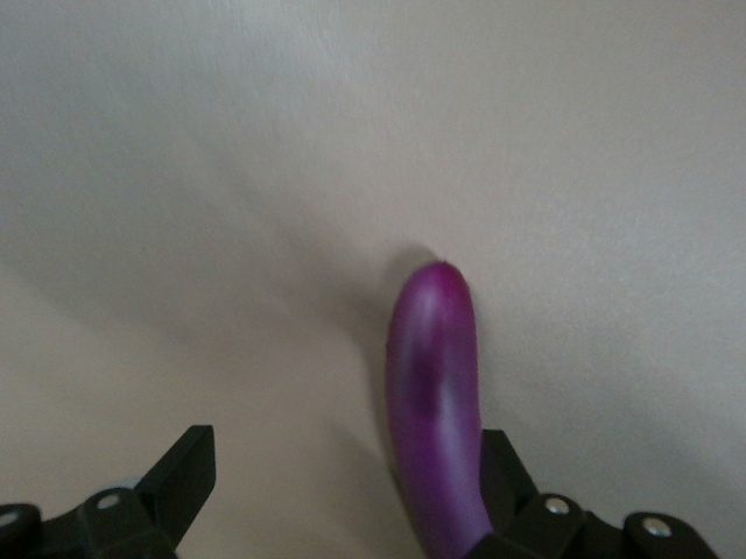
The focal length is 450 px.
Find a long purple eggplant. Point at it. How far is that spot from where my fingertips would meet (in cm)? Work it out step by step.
Where the fingertips would meet: at (348, 455), depth ≈ 16.4 cm
Long purple eggplant: at (431, 348), depth ≈ 18.0 cm
Forward = object depth − fingertip depth = 18.0 − 16.4 = 1.6 cm
Right of the fingertips ≈ 3.2 cm
Down from the fingertips ≈ -3.7 cm
Straight-line distance = √(forward² + right² + down²) = √(1.6² + 3.2² + (-3.7)²) = 5.1 cm
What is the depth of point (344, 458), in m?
0.230
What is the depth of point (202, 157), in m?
0.206
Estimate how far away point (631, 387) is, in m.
0.211
